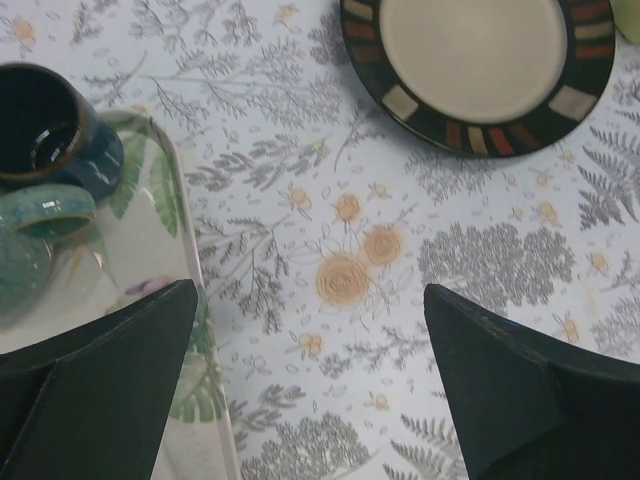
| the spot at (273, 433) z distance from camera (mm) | 278 |
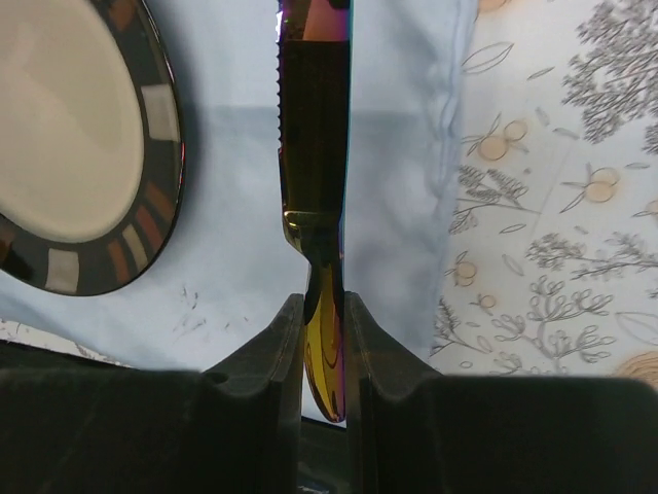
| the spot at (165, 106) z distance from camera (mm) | 189 |
